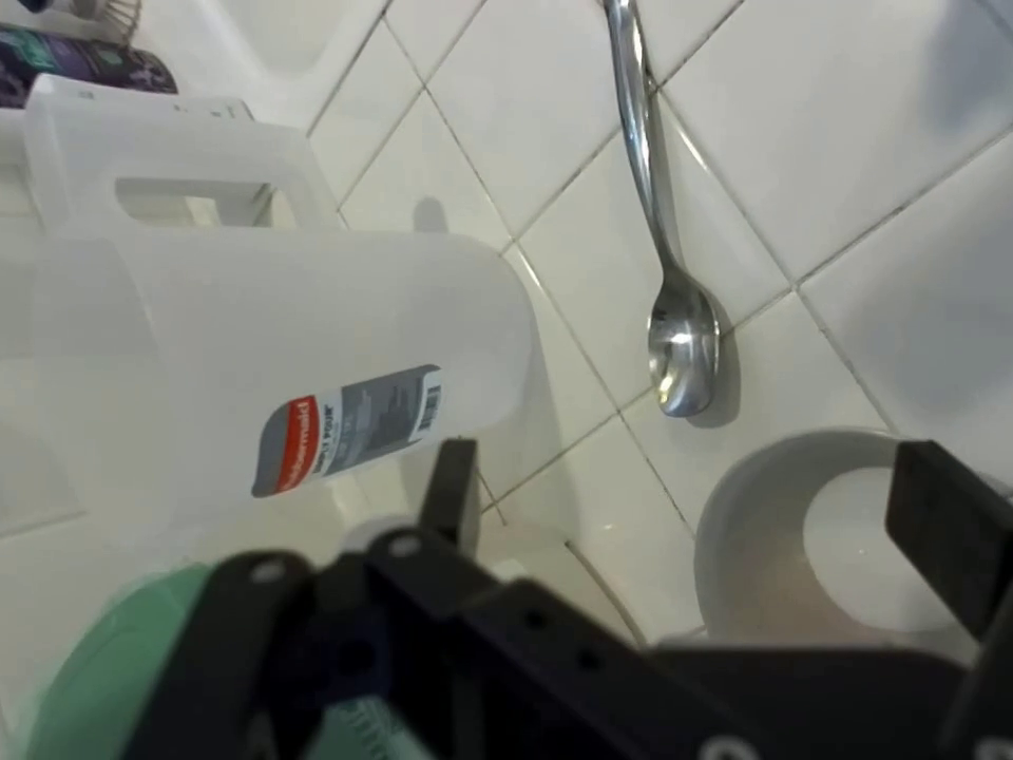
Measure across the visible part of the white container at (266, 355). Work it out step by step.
Physical size ≈ 22.7 cm
Edges: (35, 324), (528, 304)
Size in pixels = √((528 - 35)² + (324 - 304)²) = 493 px
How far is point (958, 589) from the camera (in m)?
0.136
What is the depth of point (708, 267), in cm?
35.2
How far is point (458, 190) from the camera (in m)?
0.442
